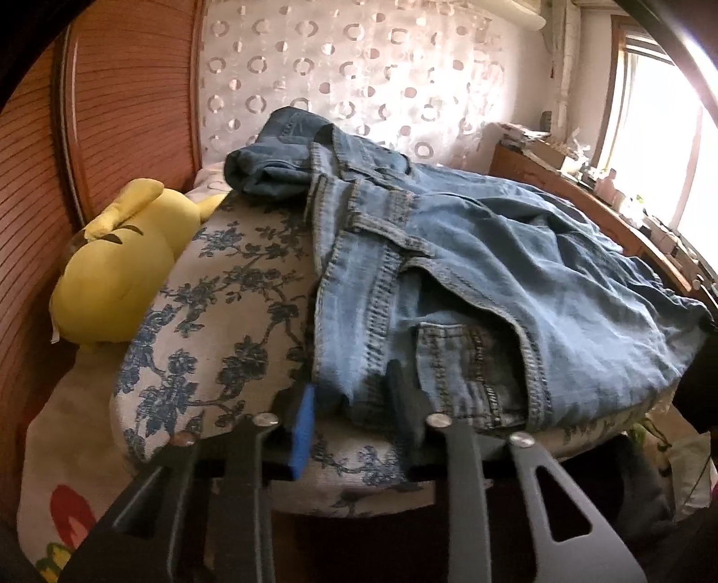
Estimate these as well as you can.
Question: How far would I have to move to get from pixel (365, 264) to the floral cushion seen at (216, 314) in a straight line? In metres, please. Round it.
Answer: About 0.09 m.

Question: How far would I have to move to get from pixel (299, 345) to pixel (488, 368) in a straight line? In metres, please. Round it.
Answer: About 0.09 m.

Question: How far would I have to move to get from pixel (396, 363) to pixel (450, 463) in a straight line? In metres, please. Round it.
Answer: About 0.06 m.

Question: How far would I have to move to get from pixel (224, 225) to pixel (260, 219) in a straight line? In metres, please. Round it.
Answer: About 0.03 m.

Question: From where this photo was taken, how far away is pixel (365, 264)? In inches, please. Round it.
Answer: About 6 in.

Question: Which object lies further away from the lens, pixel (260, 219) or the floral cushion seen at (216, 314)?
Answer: Pixel (260, 219).

